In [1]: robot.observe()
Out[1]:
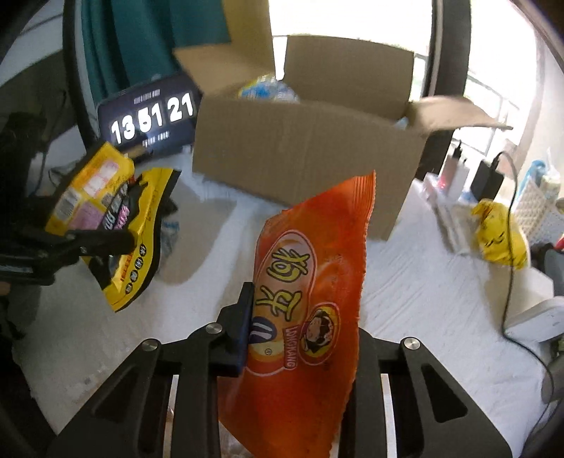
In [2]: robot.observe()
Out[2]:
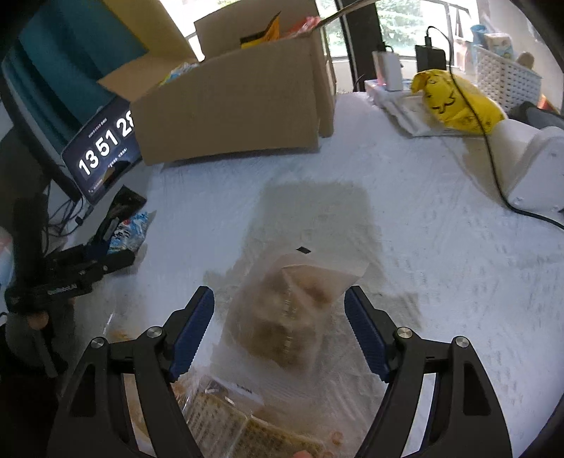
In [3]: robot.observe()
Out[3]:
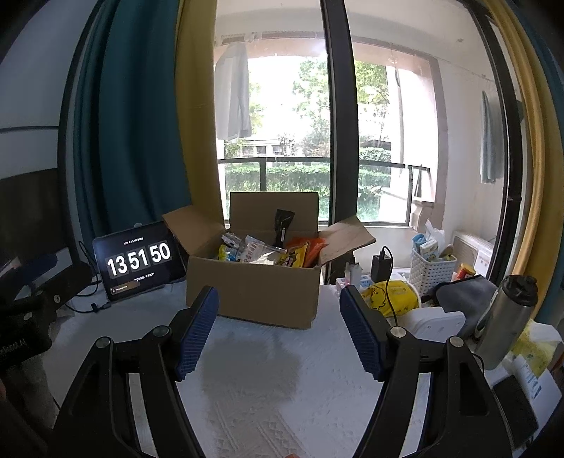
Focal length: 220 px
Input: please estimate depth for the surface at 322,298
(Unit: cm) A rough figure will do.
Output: approximately 50 centimetres
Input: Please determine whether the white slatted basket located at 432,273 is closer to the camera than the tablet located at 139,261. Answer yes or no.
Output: yes
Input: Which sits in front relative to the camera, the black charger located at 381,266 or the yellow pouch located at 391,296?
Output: the yellow pouch
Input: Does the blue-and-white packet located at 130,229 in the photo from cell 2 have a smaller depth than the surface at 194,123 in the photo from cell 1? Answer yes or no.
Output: yes
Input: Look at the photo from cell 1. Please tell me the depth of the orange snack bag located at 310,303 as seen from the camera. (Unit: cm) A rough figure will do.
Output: approximately 8 centimetres
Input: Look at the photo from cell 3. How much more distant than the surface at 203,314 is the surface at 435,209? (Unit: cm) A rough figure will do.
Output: approximately 167 centimetres
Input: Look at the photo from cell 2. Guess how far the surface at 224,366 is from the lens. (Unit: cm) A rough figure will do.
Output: approximately 13 centimetres
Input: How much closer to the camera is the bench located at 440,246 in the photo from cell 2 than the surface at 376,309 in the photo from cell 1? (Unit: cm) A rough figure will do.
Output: 5 centimetres
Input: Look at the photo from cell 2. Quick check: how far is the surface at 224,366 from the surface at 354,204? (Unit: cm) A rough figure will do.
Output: approximately 16 centimetres
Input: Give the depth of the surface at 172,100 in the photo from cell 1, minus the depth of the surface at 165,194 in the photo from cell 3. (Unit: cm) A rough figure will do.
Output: -18 centimetres
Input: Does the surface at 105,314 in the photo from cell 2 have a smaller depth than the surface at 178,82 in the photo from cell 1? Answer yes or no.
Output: yes
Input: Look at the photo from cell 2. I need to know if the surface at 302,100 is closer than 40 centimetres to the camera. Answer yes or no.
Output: yes
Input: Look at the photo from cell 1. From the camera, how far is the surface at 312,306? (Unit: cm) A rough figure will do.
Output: approximately 8 centimetres
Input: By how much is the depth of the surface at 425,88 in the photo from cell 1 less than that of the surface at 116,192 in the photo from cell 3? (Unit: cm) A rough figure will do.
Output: 22 centimetres
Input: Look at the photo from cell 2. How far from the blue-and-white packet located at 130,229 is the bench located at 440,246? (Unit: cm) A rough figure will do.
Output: approximately 32 centimetres
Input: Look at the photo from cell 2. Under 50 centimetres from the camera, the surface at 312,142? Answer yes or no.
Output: yes
